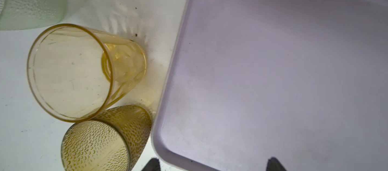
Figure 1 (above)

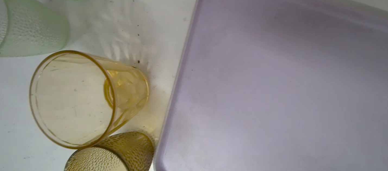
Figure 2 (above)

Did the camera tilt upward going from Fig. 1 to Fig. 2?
Yes
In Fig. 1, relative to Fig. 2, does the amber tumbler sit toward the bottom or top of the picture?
Top
